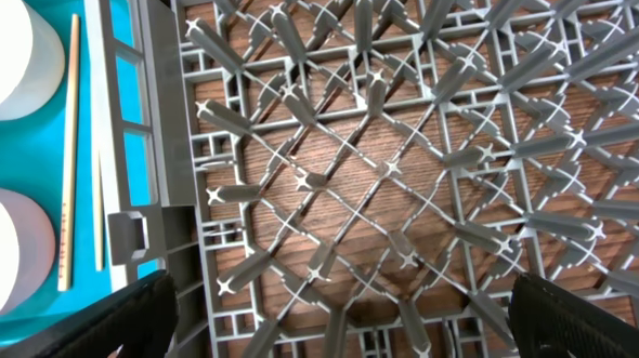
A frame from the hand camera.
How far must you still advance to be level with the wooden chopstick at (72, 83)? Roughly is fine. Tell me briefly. About 23 cm, forward only.
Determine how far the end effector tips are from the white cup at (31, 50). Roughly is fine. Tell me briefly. approx 32 cm
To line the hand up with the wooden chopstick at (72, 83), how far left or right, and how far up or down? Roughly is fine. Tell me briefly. Go 24 cm left and 1 cm up.
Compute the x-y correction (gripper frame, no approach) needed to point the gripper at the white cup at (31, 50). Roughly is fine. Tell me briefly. You'd move 24 cm left and 4 cm up.
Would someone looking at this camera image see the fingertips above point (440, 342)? Yes.
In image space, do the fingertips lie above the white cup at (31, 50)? No.
